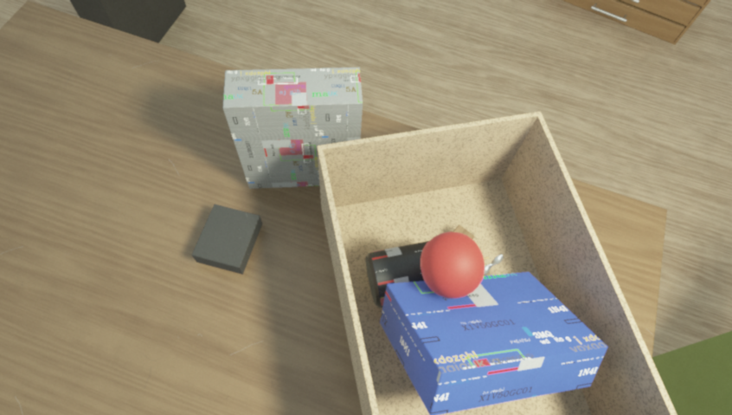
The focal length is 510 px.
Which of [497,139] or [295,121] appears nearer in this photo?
[295,121]

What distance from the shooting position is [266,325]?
698 mm

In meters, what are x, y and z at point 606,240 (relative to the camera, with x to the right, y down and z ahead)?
(0.372, 0.051, 0.781)

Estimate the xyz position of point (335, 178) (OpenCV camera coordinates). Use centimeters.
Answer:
(-4.3, -4.0, 70.2)

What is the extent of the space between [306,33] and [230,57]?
314 mm

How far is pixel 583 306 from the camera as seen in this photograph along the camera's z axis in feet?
2.09

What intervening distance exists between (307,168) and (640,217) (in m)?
0.53

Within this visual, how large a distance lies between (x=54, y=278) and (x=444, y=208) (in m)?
0.57

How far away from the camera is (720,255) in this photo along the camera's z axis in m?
1.66

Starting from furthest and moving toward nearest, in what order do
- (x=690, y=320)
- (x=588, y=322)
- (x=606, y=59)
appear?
(x=606, y=59), (x=690, y=320), (x=588, y=322)

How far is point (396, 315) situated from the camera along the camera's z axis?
0.58 metres

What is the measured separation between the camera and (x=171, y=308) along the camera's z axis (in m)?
0.70

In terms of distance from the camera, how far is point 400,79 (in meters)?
1.92

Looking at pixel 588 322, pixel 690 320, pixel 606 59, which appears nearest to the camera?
pixel 588 322

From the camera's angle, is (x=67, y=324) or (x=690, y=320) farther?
(x=690, y=320)

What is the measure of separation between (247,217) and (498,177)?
398 mm

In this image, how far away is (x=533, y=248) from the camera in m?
0.75

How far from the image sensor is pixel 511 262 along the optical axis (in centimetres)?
75.4

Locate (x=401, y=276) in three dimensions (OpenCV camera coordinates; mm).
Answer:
(44, 87, 640)

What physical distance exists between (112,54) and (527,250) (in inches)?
30.78

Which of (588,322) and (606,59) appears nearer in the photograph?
(588,322)

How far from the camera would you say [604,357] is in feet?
2.00

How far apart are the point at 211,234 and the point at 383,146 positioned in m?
0.28
